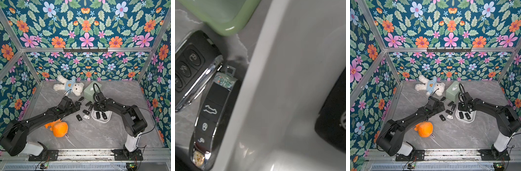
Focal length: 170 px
- What's the range from the camera to the surface at <187, 21>?
- About 14.6 cm from the camera.
- Would you say the surface at <223, 57> sits under 7 cm away from the camera? Yes or no?
- no
- Tell me the distance between the surface at <338, 170> and the surface at <224, 127>.
- Around 8.5 cm, point to point.
- What's the distance to the surface at <304, 152> from the camera position?
- Somewhere near 11.7 cm.
